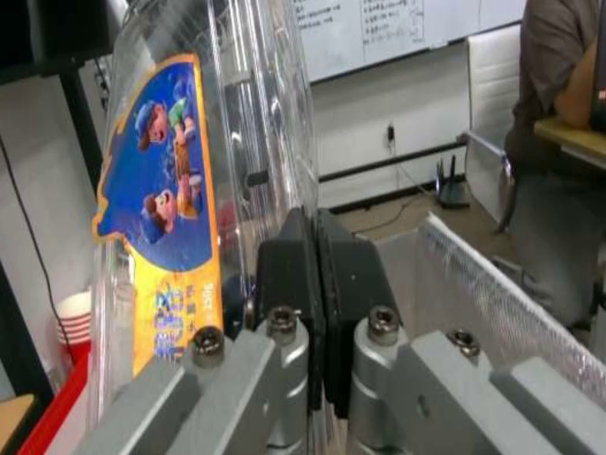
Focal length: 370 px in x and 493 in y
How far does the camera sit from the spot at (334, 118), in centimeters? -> 248.5 cm.
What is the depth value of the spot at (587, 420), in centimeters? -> 6.9 cm.
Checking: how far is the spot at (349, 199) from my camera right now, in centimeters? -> 268.4 cm.
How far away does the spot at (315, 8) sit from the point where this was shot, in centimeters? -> 204.2 cm.
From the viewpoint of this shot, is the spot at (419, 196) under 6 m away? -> Yes.
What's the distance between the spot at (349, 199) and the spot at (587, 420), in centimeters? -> 263.5 cm.
